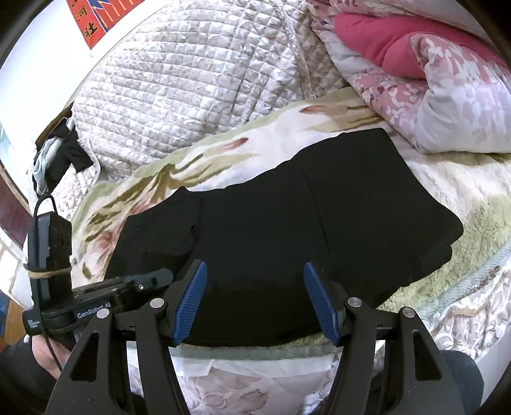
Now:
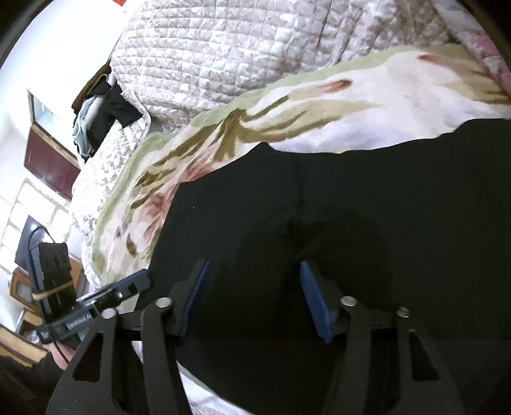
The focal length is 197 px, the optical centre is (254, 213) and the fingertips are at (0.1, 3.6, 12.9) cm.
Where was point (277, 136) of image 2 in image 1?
[193, 183]
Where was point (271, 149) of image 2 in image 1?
[187, 190]
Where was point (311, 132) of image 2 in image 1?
[212, 178]
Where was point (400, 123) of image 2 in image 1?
[271, 163]
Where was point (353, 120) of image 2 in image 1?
[239, 166]
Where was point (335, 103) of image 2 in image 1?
[229, 157]
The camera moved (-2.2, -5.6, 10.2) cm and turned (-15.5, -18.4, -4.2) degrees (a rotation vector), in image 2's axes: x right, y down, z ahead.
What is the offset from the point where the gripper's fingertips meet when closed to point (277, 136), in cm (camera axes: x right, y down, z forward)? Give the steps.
Match in image 1: (193, 183)
Lens distortion: too large to triangulate
Estimated depth: about 22.1 cm
Right of the camera: about 2.8 cm
Down from the camera: about -9.2 cm
From the fingertips = (right, down, depth) - fingertips = (2.8, -9.2, 22.1) - (0.1, 3.6, 12.9) = (2.7, -12.8, 9.2) cm
Would the fingertips close on that exact spot? no
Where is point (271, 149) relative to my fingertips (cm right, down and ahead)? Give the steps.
Match in image 1: (187, 190)
Lens distortion: too large to triangulate
Estimated depth: about 19.2 cm
Right of the camera: about 1.8 cm
Down from the camera: about -6.5 cm
From the fingertips = (right, down, depth) - fingertips = (1.8, -6.5, 19.2) - (0.1, 3.6, 12.9) = (1.7, -10.1, 6.3) cm
Would the fingertips close on that exact spot? no
